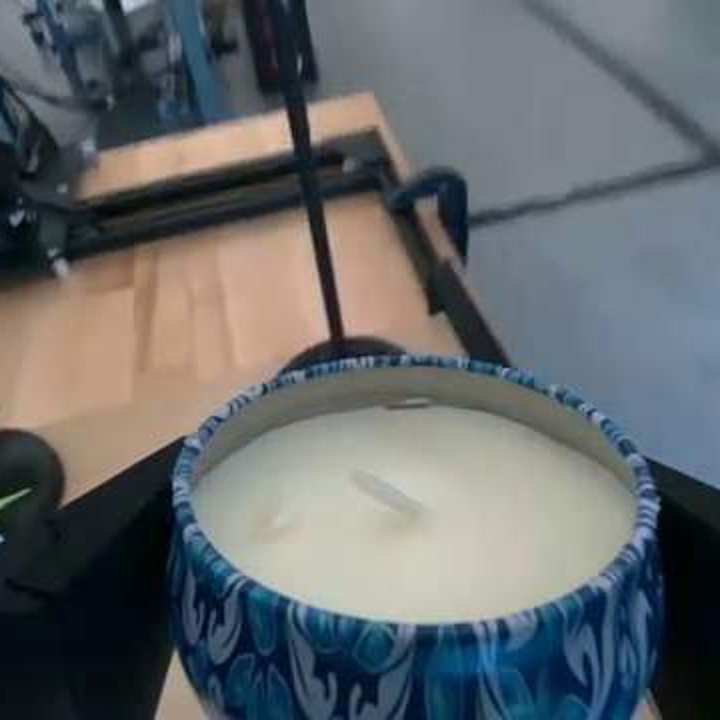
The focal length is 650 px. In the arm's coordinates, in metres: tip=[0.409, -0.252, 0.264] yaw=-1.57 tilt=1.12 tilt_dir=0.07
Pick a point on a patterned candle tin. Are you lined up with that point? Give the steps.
Patterned candle tin: at (413, 529)
Going straight down, the gripper lands at: (402, 468)
Error right in the picture ≈ 0.001 m
Error up in the picture ≈ -0.021 m
Picture right, in the arm's axes = (cos(yaw), sin(yaw)) = (cos(-1.57), sin(-1.57)) = (0.001, -1.000)
Picture up, in the arm's axes = (-sin(yaw), cos(yaw)) = (1.000, 0.001)
Move = error right * picture right + error up * picture up = 0.001 * (0.001, -1.000) + (-0.021) * (1.000, 0.001) = (-0.021, -0.001) m
New position = tip + move = (0.409, -0.252) + (-0.021, -0.001) = (0.388, -0.253) m
Length of the move = sqrt((-0.021)^2 + (-0.001)^2) = 0.021 m
Lined up (within 0.02 m)? 0.021 >= 0.02, so no
